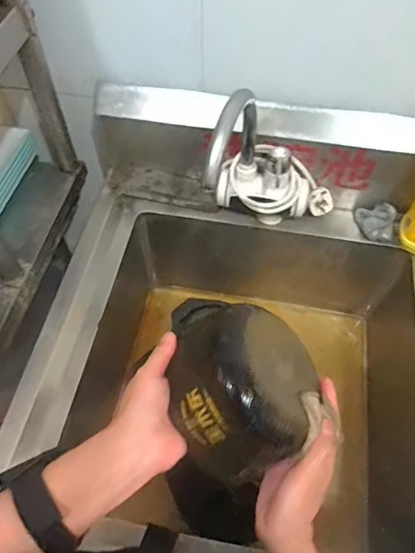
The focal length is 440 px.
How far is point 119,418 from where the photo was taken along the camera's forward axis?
14.17 inches

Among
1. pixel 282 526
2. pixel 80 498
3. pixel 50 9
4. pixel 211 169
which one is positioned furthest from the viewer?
pixel 50 9

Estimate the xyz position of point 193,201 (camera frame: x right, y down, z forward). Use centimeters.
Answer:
(-2.7, -14.1, 82.7)

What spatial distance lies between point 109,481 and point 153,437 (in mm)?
46

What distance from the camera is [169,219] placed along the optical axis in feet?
2.82

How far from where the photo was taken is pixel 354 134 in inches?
29.15

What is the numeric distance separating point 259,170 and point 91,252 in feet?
1.05

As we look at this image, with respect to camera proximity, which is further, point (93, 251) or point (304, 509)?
point (93, 251)

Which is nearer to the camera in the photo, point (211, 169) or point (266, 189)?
point (211, 169)

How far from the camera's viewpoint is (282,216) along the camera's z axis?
2.735 ft

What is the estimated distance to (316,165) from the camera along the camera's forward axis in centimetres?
75.8

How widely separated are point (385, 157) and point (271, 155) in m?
0.19

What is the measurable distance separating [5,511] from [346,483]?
670mm

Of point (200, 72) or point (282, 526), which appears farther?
point (200, 72)

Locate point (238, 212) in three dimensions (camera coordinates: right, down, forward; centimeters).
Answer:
(5.9, -12.1, 82.4)

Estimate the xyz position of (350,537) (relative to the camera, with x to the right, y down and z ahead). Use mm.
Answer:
(247, 451, 759)

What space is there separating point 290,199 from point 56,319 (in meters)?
0.43

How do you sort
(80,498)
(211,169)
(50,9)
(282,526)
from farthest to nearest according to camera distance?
(50,9) > (211,169) > (282,526) > (80,498)

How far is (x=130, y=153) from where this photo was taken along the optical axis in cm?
86.3

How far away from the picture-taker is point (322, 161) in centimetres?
75.0

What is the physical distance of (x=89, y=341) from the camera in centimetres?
68.5

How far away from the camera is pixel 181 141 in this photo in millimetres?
870

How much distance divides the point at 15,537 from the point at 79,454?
0.07 m
